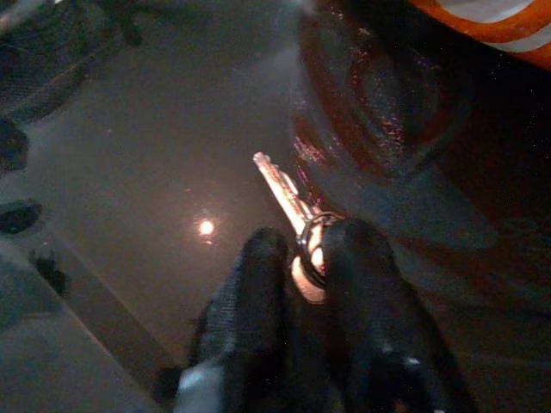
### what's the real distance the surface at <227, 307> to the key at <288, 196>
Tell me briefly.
Close to 0.065 m.

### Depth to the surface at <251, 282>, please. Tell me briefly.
About 0.071 m from the camera.

